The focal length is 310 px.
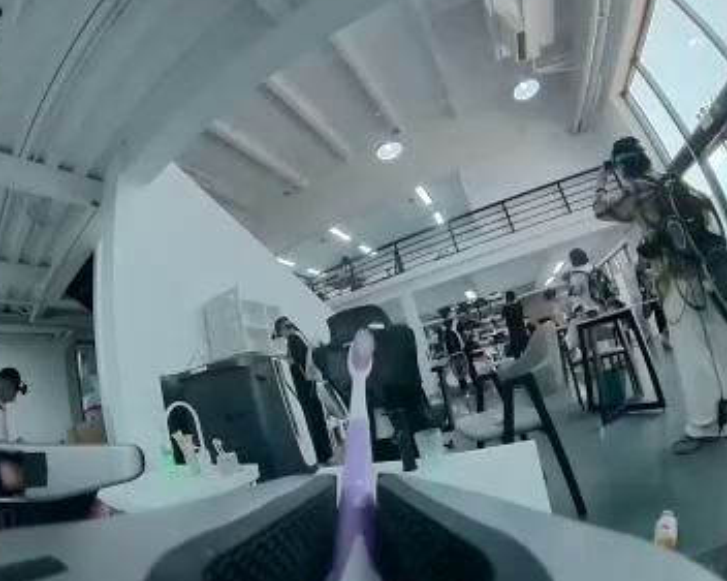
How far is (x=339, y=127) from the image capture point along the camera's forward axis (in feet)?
19.774

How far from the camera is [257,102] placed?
5006 mm

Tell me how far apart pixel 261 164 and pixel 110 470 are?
6922mm

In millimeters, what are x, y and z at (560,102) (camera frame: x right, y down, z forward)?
(3869, -3821, 5189)

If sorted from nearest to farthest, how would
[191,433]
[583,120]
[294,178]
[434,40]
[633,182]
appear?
[633,182], [191,433], [434,40], [583,120], [294,178]

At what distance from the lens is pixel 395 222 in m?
6.887

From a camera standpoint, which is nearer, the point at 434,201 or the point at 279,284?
the point at 279,284

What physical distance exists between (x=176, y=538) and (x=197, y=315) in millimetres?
3267

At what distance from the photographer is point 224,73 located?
1334 mm

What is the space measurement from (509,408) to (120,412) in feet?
6.094

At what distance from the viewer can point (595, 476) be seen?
1141 mm

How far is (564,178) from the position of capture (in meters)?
5.234

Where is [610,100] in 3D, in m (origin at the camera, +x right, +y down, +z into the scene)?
(4.281, -3.453, 4.251)

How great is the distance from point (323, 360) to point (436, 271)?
16.017ft

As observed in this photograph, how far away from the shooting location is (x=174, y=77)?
1424 mm

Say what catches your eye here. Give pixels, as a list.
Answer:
- toothbrush [356, 507]

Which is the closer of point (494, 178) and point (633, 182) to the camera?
point (633, 182)

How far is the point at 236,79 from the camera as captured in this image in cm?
139.2
